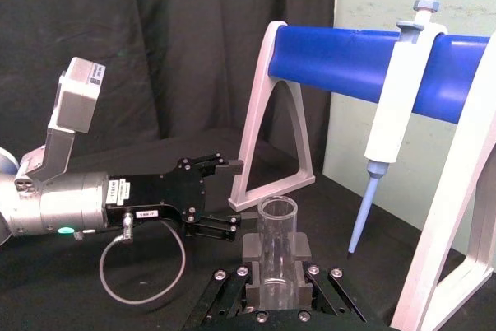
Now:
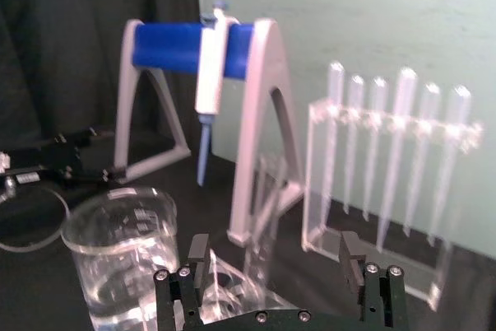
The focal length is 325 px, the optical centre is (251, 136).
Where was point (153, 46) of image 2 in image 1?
[300, 55]
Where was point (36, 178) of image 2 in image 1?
[155, 214]
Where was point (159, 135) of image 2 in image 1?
[274, 148]
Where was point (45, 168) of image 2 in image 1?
[166, 204]
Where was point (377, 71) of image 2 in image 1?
out of view
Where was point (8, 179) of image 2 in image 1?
[127, 216]
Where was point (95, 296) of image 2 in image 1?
out of view
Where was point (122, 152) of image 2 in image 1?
[242, 177]
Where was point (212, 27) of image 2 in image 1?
[413, 39]
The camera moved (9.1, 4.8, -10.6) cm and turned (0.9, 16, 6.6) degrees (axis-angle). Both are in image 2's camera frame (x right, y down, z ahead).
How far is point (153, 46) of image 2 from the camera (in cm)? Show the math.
In image 1: (300, 55)
Lens distortion: small
With the camera's turn undone = (300, 55) rotated by (-0.9, -16, -6.6) degrees = (199, 61)
Parallax in x = 199 - 153 = 46 px
Pixels from centre = 199 - 251 = -52 px
Depth = (focal length × move right - pixels from centre × move ahead) / parallax = (325 × 9.1 - (-52) × (-10.6)) / 46 = (2957.5 - 551.2) / 46 = 2406.3 / 46 = 52.3 cm
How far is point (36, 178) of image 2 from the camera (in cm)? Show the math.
In image 1: (155, 214)
Lens distortion: small
With the camera's turn undone = (155, 214) rotated by (-0.9, -16, -6.6) degrees = (56, 248)
Parallax in y = 248 - 178 = 70 px
Pixels from centre = 248 - 136 = 112 px
Depth = (focal length × move down - pixels from centre × move ahead) / parallax = (325 × 4.8 - 112 × (-10.6)) / 70 = (1560 - (-1187.2)) / 70 = 2747.2 / 70 = 39.2 cm
